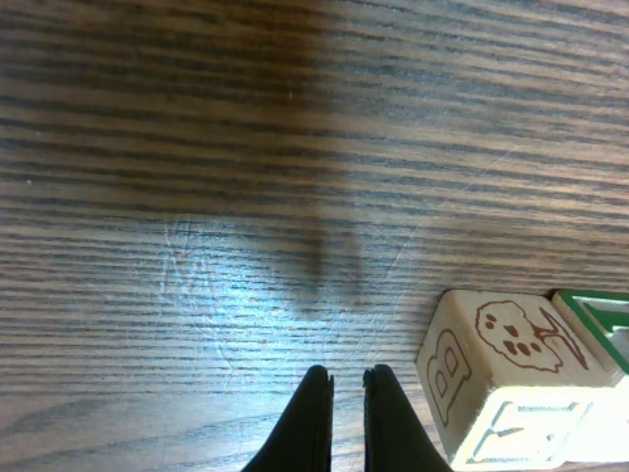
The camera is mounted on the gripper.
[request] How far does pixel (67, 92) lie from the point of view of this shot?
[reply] 75 millimeters.
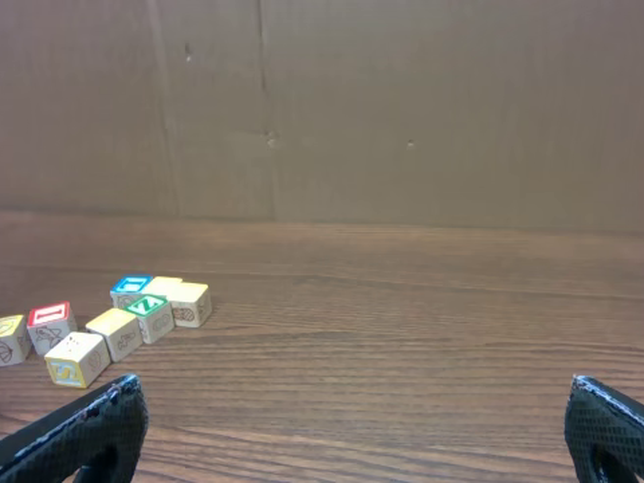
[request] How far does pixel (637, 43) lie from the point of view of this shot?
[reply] 474 millimeters.
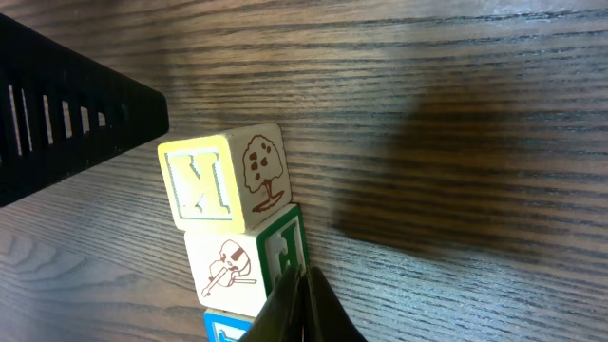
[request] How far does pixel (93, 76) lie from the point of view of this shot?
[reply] 94 millimeters.
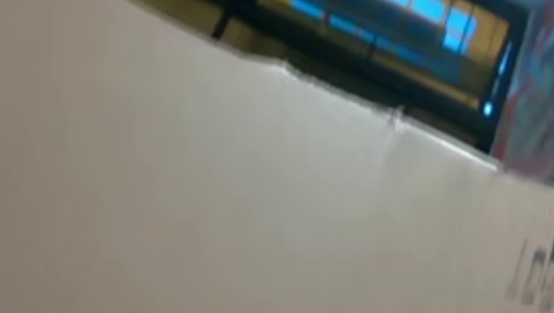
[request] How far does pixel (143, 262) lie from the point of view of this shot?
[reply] 457 millimeters.
